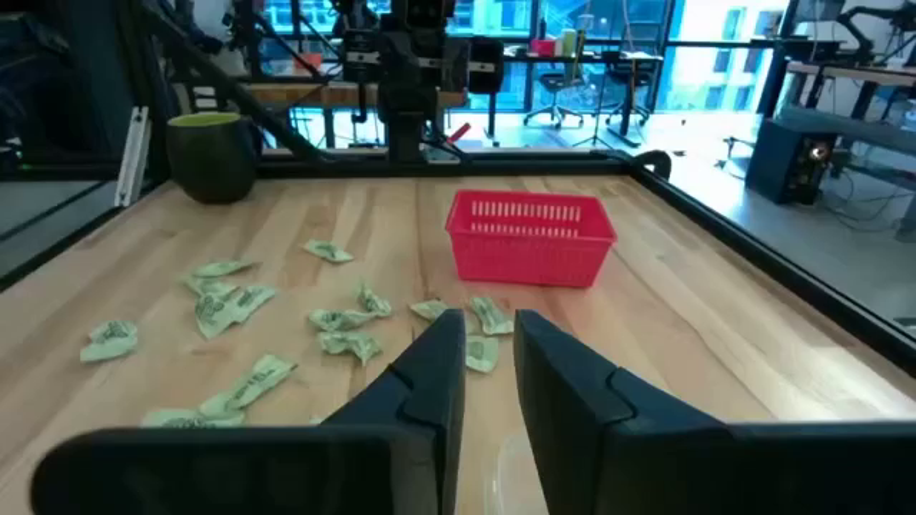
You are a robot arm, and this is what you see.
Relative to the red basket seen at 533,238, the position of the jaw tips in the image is lower.
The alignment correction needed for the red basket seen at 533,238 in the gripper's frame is 5.6 cm right and 7.3 cm down.
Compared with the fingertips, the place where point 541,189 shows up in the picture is higher.
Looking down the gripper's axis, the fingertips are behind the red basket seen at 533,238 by 28.9 cm.
